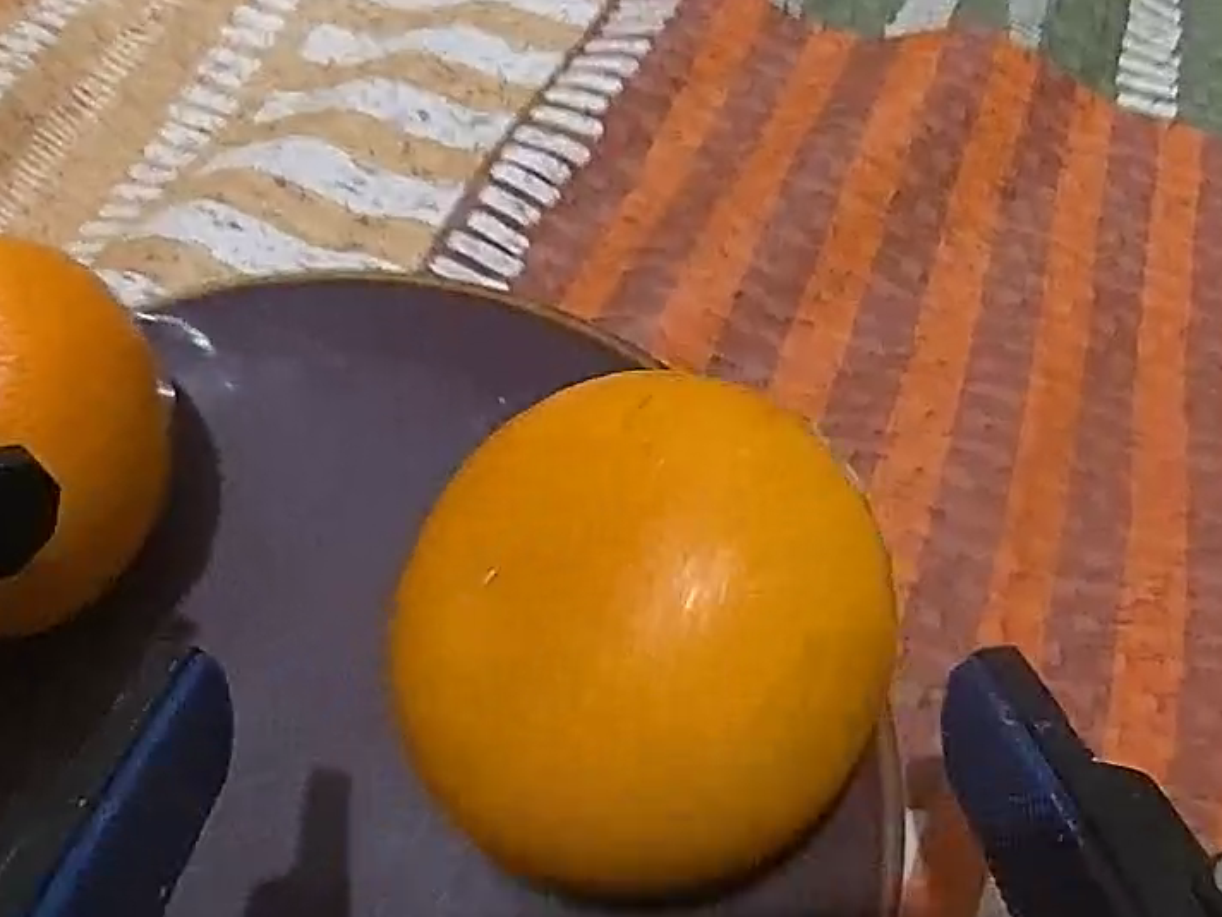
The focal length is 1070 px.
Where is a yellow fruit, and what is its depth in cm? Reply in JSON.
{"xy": [644, 615], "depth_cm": 11.0}
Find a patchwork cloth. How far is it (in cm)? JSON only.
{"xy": [1006, 48], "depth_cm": 23.3}
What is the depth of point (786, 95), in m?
0.23
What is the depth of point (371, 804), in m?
0.15
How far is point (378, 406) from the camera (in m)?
0.18
